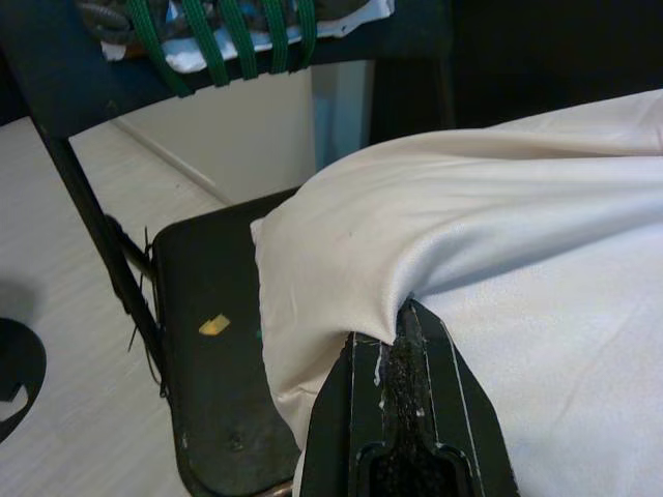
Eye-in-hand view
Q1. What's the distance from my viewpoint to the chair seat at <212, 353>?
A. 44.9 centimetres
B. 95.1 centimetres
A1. A

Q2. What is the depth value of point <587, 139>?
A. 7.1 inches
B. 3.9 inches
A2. A

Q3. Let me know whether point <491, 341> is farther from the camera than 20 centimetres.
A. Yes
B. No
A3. B

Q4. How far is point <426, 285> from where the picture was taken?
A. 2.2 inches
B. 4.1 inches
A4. B

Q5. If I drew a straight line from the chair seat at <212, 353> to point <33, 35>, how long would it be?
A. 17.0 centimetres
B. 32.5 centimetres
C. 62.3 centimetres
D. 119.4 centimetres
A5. B

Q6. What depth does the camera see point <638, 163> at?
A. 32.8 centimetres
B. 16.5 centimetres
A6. B

